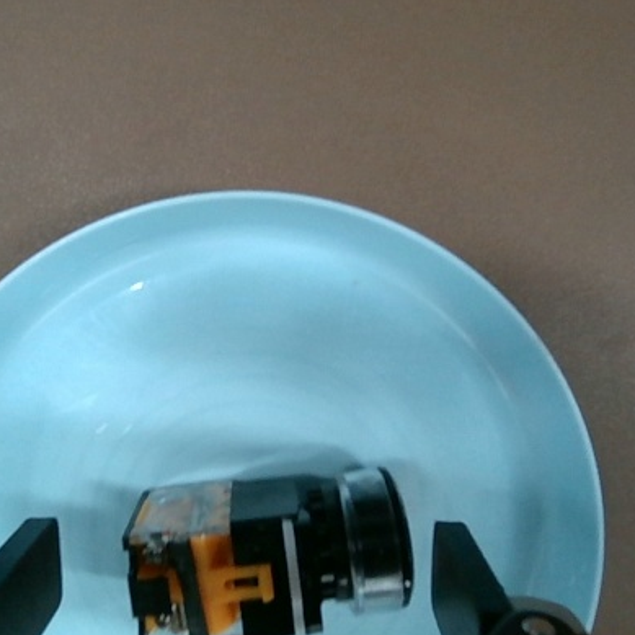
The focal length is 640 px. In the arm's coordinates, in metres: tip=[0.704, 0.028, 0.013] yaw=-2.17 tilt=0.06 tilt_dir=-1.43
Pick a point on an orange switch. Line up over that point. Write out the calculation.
Orange switch: pixel (263, 572)
Spot straight below the gripper: (246, 556)
Offset right in the image ≈ 0.005 m
Offset up in the image ≈ 0.003 m
Image right, in the arm's axes = (cos(yaw), sin(yaw)) = (cos(-2.17), sin(-2.17)) = (-0.564, -0.826)
Image up, in the arm's axes = (-sin(yaw), cos(yaw)) = (0.826, -0.564)
Move = offset right * image right + offset up * image up = 0.005 * (-0.564, -0.826) + 0.003 * (0.826, -0.564) = (0.000, -0.006) m
New position = tip + move = (0.704, 0.028) + (0.000, -0.006) = (0.704, 0.022) m
Distance to move = sqrt(0.000^2 + (-0.006)^2) = 0.006 m
Lined up before the move (within 0.02 m)? 0.006 < 0.02, so yes
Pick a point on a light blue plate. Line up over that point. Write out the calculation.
Light blue plate: pixel (232, 310)
Spot straight below the gripper: (246, 556)
Offset right in the image ≈ -0.002 m
Offset up in the image ≈ 0.064 m
Image right, in the arm's axes = (cos(yaw), sin(yaw)) = (cos(-2.17), sin(-2.17)) = (-0.564, -0.826)
Image up, in the arm's axes = (-sin(yaw), cos(yaw)) = (0.826, -0.564)
Move = offset right * image right + offset up * image up = -0.002 * (-0.564, -0.826) + 0.064 * (0.826, -0.564) = (0.054, -0.034) m
New position = tip + move = (0.704, 0.028) + (0.054, -0.034) = (0.758, -0.006) m
Distance to move = sqrt(0.054^2 + (-0.034)^2) = 0.064 m
Lined up before the move (within 0.02 m)? 0.064 >= 0.02, so no
